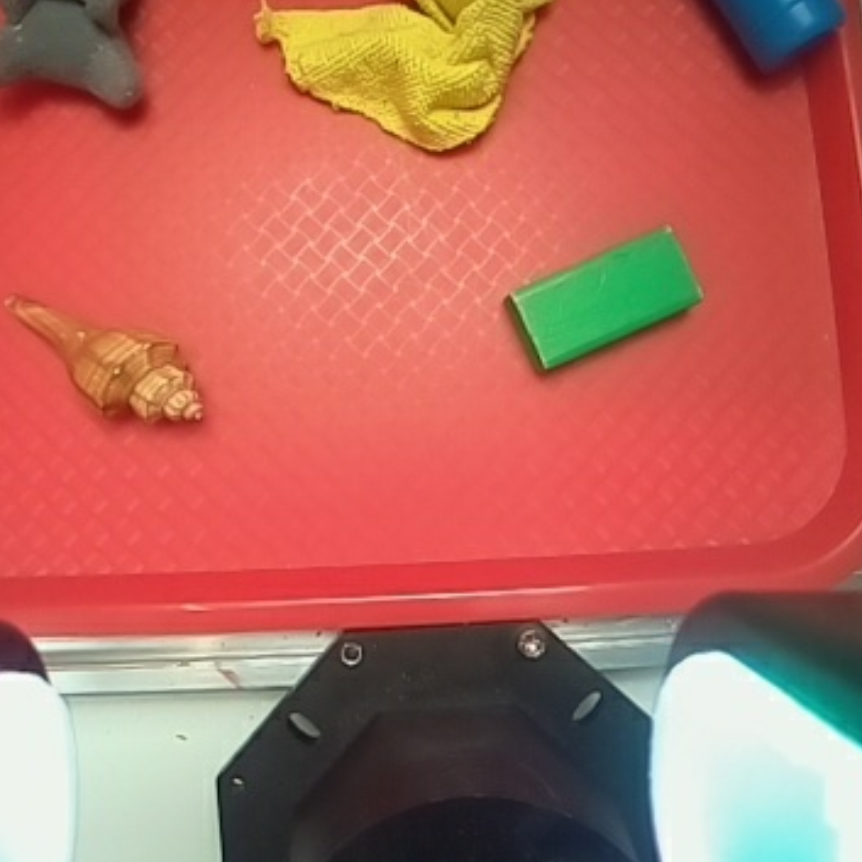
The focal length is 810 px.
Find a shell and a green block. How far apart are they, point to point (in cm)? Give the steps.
Shell: pixel (111, 360), depth ~ 27.9 cm
Green block: pixel (601, 299), depth ~ 28.0 cm
Difference across the image ~ 17.2 cm
Depth difference = 28.0 - 27.9 = 0.1 cm
Distance = sqrt(difference across the image**2 + depth difference**2) = sqrt(17.2**2 + 0.1**2) = 17.2 cm
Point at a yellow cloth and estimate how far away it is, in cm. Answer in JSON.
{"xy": [431, 15], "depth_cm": 29.7}
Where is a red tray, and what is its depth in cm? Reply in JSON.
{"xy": [330, 589], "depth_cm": 27.3}
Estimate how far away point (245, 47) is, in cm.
30.4
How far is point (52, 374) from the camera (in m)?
0.294
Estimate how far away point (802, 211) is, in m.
0.292
